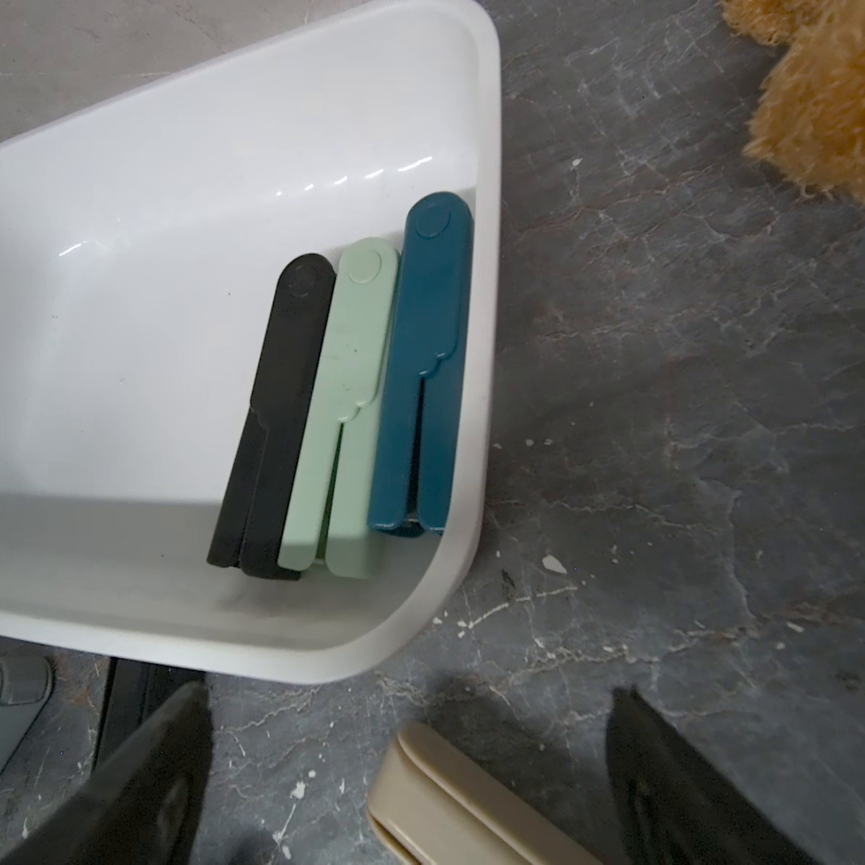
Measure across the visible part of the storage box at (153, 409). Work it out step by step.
Actual size ≈ 24.6 cm
Opposite edges: (133, 657), (182, 73)
Size in pixels = √((182 − 133)² + (657 − 73)²) = 586 px
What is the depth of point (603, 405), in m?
0.197
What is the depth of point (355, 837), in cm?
18.2
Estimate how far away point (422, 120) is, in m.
0.237
